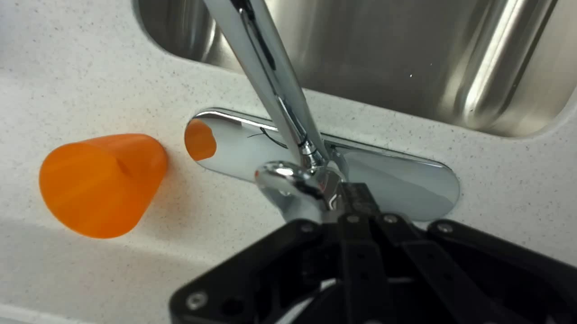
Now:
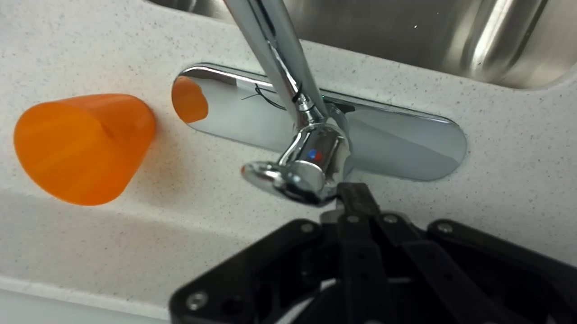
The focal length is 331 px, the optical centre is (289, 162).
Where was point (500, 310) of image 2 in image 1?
on the gripper
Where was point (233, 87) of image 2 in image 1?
[240, 128]
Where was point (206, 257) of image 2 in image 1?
hidden
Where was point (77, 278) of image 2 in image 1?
[84, 310]
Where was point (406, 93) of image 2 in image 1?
[401, 139]
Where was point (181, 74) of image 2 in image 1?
[194, 117]
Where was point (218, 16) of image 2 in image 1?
[230, 66]
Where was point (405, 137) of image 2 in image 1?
[401, 180]
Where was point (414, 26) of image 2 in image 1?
[410, 75]
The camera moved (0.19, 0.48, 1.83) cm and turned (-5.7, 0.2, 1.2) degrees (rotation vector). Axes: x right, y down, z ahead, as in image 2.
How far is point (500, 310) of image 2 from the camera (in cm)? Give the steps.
Match in image 1: it moves with the camera, so can't triangulate
Depth ≈ 7.6 cm
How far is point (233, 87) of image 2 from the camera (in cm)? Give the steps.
Match in image 1: (240, 128)
Lens distortion: small
Corrected for the turn = (240, 128) rotated by (5.7, -0.2, -1.2) degrees = (237, 95)
Parallax in y = 95 − 87 = 8 px, too small to triangulate
Depth ≈ 27.1 cm
